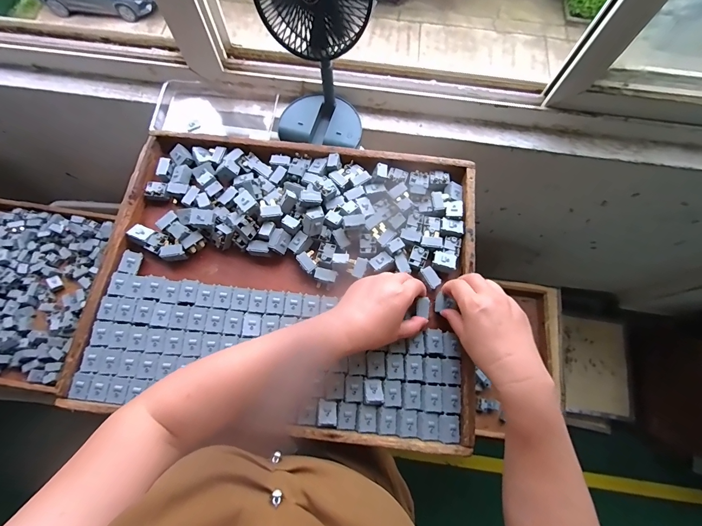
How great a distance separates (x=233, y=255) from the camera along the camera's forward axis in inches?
19.16

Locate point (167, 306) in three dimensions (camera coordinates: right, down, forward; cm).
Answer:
(-24.5, 5.7, 44.1)

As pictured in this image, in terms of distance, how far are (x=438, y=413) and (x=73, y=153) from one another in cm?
143.8

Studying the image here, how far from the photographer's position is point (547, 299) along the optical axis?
93.3 cm

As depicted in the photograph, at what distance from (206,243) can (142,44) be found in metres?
0.563

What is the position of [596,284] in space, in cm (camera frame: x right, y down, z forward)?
(98.1, 8.6, 132.2)

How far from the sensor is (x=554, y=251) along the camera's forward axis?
1.104 meters

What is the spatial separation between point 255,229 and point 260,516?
329 mm

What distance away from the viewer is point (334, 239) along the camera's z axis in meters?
0.473

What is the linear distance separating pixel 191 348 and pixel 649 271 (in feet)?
4.669

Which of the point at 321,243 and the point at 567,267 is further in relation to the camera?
the point at 567,267

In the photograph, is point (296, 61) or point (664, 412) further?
point (664, 412)

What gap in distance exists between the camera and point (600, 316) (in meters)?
1.436

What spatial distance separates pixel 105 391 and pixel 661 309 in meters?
1.899

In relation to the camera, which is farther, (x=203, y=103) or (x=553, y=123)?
(x=203, y=103)

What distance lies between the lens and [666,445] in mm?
1289

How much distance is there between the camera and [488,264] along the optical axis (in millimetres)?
1242

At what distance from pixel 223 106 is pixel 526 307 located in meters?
0.971

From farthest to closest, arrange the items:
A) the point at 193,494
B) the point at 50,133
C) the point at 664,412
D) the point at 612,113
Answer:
the point at 664,412, the point at 50,133, the point at 612,113, the point at 193,494

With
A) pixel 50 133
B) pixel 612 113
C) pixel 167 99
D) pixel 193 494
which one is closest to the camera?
pixel 193 494

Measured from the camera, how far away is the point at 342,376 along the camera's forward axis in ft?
1.339

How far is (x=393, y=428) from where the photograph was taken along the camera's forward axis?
39.4 centimetres

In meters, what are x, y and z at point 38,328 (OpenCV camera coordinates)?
(-0.706, 0.148, 0.745)
